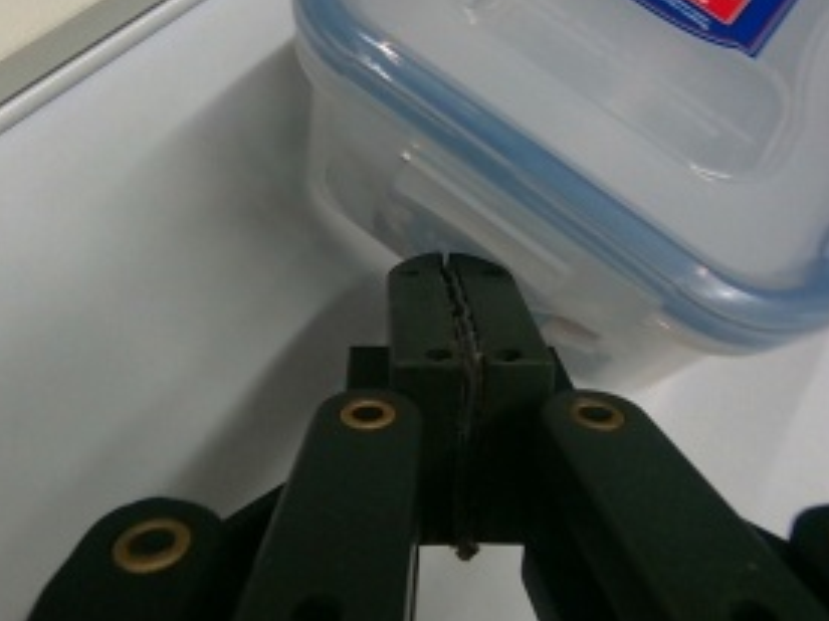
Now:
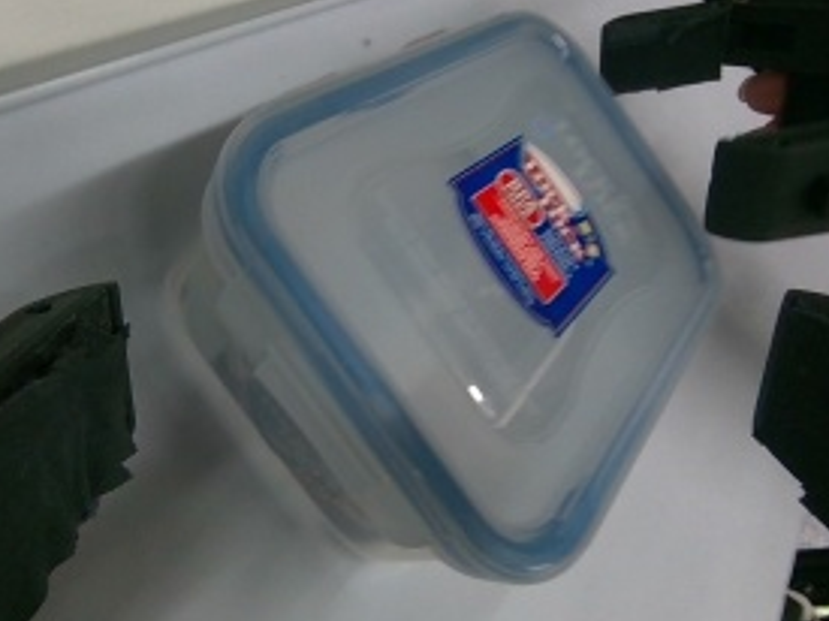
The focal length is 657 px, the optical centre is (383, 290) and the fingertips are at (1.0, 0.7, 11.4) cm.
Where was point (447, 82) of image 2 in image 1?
out of view
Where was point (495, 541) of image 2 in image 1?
[745, 294]
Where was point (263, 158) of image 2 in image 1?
out of view
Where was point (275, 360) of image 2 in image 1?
[412, 162]
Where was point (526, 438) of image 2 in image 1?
[746, 175]
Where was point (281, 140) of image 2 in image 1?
out of view
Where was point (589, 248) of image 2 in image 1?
out of view
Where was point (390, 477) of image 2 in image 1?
[580, 248]
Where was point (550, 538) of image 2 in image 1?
[818, 279]
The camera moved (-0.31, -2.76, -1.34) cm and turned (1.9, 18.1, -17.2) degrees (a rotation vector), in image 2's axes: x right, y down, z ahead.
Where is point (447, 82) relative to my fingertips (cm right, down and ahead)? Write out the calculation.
In image 1: out of view, so can't triangulate
Depth by eye ≈ 13.8 cm
Right of the camera = (x − centre x) × depth ÷ focal length = (447 − 383) × 13.8 ÷ 657 = 1.3 cm
Down from the camera = (y − centre y) × depth ÷ focal length = (82 − 290) × 13.8 ÷ 657 = -4.4 cm
Offset = (right, down, depth) − fingertips = (1.3, -4.4, 13.8) − (1.0, 0.7, 11.4) = (0.3, -5.1, 2.4) cm
Would the fingertips close on that exact spot? no
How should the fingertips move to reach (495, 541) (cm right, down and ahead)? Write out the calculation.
In image 1: (745, 294)
Lens distortion: small
Corrected for the turn = (745, 294) rotated by (-1.9, -18.1, 17.2) degrees = (493, 381)
Disparity in y = 381 − 541 = -160 px
Pixels from centre = 381 − 290 = 91 px
Depth = (focal length × move down − pixels from centre × move ahead) ÷ disparity = (657 × (-2.76) − 91 × (-1.34)) ÷ (-160) = (-1813.32 − (-121.94)) ÷ (-160) = -1691.38 ÷ (-160) = 10.6 cm
Right of the camera = (x − centre x) × depth ÷ focal length = (495 − 383) × 10.6 ÷ 657 = 1.8 cm
Down from the camera = (y − centre y) × depth ÷ focal length = (541 − 290) × 10.6 ÷ 657 = 4.0 cm
Offset = (right, down, depth) − fingertips = (1.8, 4.0, 10.6) − (1.0, 0.7, 11.4) = (0.8, 3.3, -0.8) cm
Would the fingertips close on that exact spot? no
